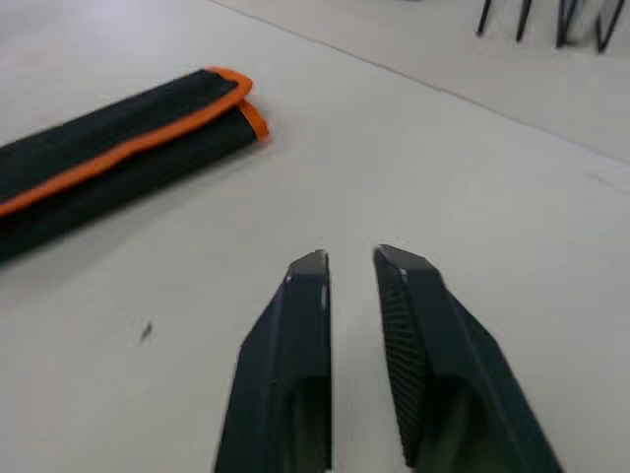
Which one is more in the foreground, pixel (59, 261) or pixel (409, 376)?
Answer:
Pixel (409, 376).
Find the depth of pixel (199, 170).
Answer:
0.201 m.
Tell me how far into the scene pixel (42, 201) sits, measured from the camera.
Answer:
0.172 m.
Give the 3D distance separating pixel (199, 170) and pixel (409, 376).
Answer:
0.165 m.
Checking: how far is pixel (237, 195) from my camera right now?
Answer:
0.187 m.
What is the depth value of pixel (133, 121)?
Answer:
0.199 m.
Give me the depth of pixel (165, 158).
Answer:
0.188 m.
